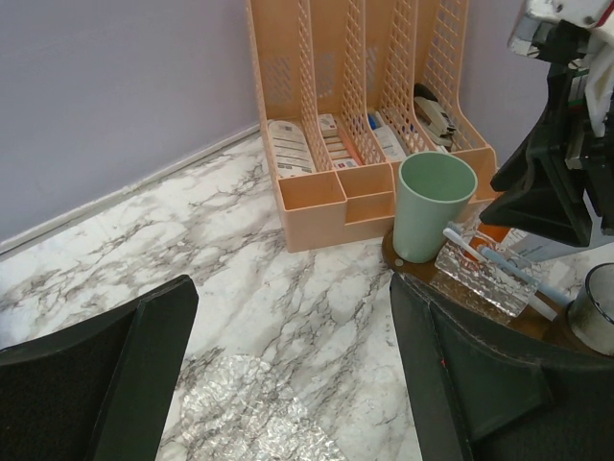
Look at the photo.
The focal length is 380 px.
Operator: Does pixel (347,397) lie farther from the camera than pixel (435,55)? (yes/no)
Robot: no
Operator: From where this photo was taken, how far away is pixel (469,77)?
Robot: 671 millimetres
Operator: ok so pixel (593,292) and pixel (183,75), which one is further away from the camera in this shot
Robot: pixel (183,75)
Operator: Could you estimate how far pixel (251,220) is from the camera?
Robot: 587 millimetres
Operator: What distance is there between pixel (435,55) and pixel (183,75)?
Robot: 437 millimetres
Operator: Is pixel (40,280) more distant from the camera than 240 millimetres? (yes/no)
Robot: yes
